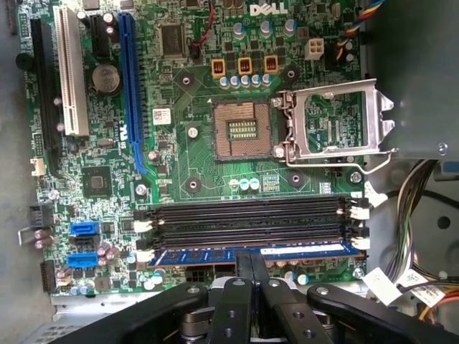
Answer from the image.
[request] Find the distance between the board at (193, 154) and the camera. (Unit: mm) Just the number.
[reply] 207
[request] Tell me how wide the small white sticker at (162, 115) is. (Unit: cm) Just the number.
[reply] 1.4
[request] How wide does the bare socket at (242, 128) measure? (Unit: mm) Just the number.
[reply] 39
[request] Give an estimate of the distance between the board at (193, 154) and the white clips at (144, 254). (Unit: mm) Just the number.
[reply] 78
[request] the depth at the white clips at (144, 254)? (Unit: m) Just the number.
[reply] 0.195
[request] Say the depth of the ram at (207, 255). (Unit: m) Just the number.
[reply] 0.193
